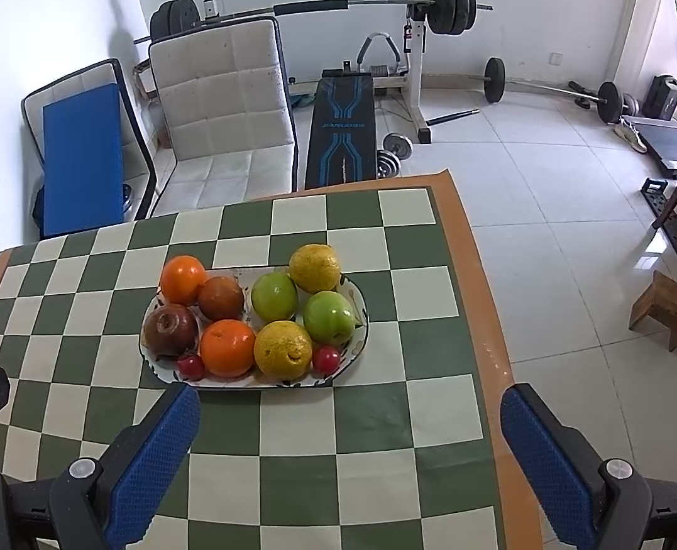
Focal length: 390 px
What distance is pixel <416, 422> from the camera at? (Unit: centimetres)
about 37.3 centimetres

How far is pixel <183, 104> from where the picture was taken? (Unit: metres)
about 1.014 metres

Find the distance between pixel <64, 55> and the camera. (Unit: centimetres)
about 104.1 centimetres

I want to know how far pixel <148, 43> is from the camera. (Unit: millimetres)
about 1723 millimetres

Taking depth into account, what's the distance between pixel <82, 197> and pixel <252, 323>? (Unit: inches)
about 33.8 inches

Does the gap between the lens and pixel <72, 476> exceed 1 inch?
yes

